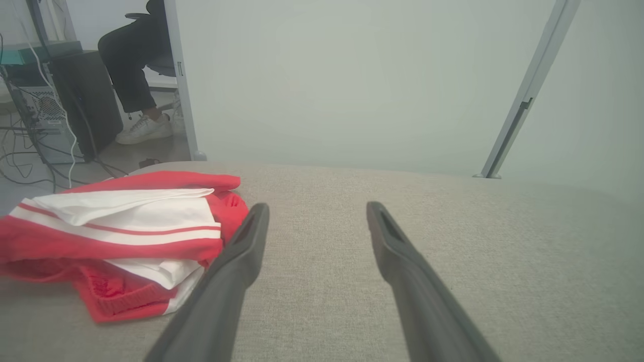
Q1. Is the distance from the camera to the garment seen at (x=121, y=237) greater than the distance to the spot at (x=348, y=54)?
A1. no

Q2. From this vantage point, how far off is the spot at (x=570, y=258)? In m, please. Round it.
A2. It's 0.31 m away.

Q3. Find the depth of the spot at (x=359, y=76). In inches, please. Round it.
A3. Roughly 27 in from the viewpoint.

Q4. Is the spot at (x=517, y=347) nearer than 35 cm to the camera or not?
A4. yes

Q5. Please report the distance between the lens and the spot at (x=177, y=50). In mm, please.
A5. 646 mm, roughly.

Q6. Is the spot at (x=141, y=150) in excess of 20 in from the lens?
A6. yes

